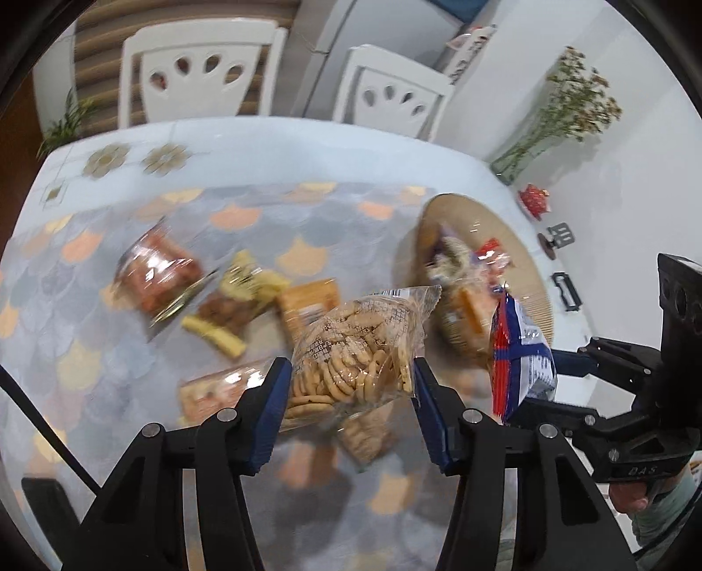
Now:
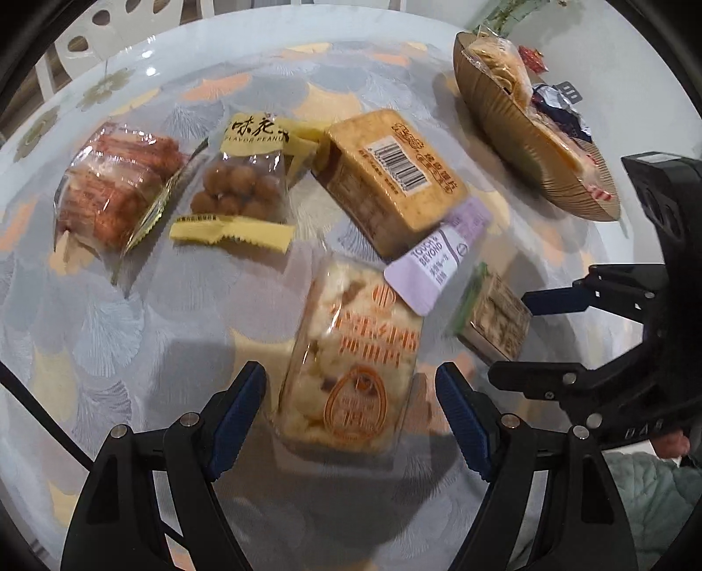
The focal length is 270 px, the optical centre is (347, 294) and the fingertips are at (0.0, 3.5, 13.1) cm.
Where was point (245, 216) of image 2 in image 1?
[224, 328]
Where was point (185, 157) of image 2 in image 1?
[202, 273]
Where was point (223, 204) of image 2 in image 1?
[215, 317]
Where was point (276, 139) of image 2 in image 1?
[251, 292]
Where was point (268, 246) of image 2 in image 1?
[229, 351]
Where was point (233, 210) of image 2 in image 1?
[219, 322]
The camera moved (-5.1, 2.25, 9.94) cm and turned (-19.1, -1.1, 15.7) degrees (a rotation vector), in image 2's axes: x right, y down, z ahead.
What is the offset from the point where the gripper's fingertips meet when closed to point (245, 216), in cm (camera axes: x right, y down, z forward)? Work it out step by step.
In image 1: (224, 328)
Lens distortion: too large to triangulate
Depth by eye ≈ 11.7 cm
Right of the camera ≈ -4.8 cm
Down from the camera ≈ -3.7 cm
From the fingertips = (right, down, depth) - fingertips = (-4.8, -3.7, 11.7) - (0.0, 3.5, 13.1) = (-4.8, -7.2, -1.4) cm
Between the fingers? no
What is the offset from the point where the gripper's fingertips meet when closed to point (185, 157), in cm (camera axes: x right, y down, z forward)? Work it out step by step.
In image 1: (202, 273)
Lens distortion: too large to triangulate
Depth by eye ≈ 11.9 cm
Right of the camera ≈ -9.3 cm
Down from the camera ≈ -7.9 cm
From the fingertips = (right, down, depth) - fingertips = (-9.3, -7.9, 11.9) - (0.0, 3.5, 13.1) = (-9.3, -11.4, -1.2) cm
Between the fingers? no
